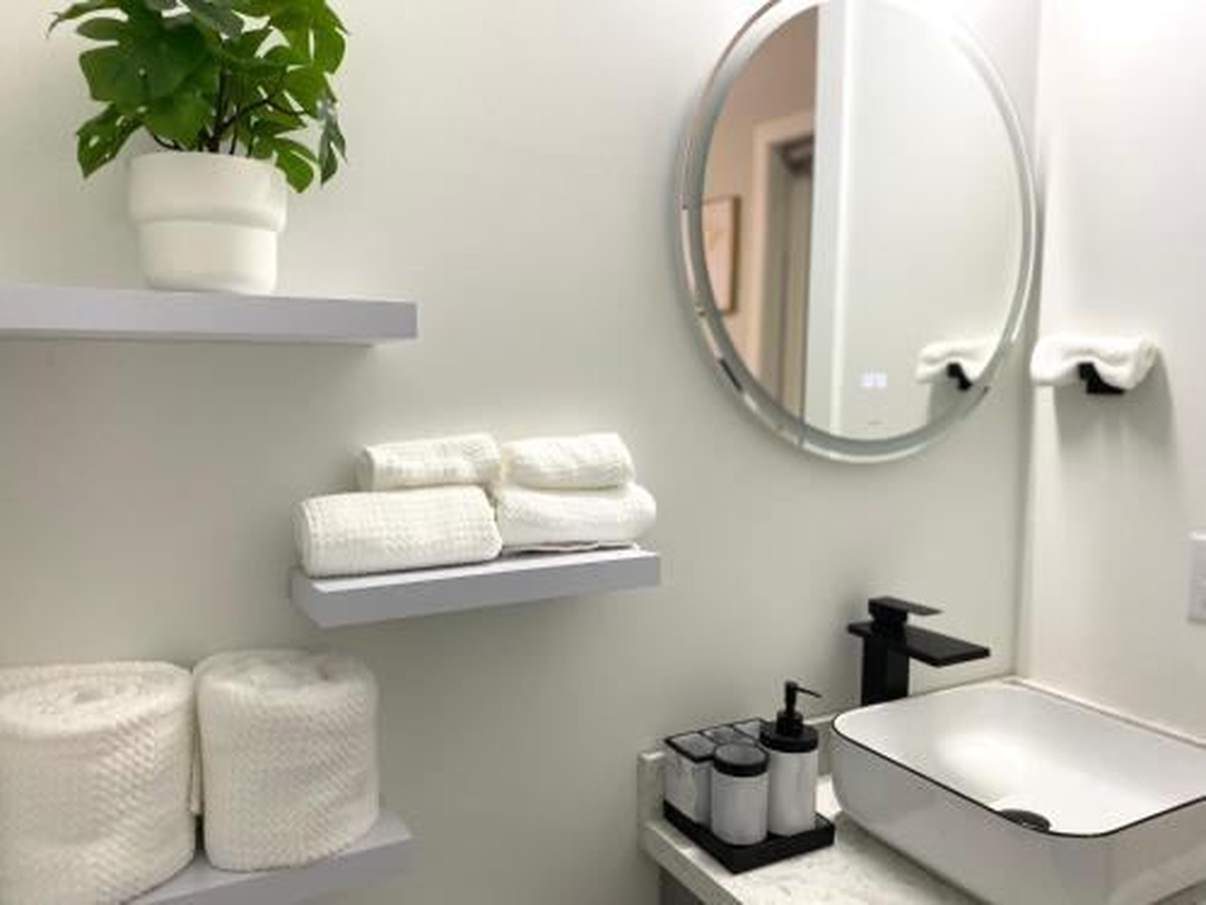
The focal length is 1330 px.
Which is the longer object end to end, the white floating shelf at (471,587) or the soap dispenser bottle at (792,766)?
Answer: The white floating shelf.
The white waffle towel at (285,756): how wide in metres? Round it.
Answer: ~0.2 m.
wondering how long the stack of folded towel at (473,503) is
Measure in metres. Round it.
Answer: ~0.4 m.
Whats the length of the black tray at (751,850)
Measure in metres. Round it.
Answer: ~0.2 m.
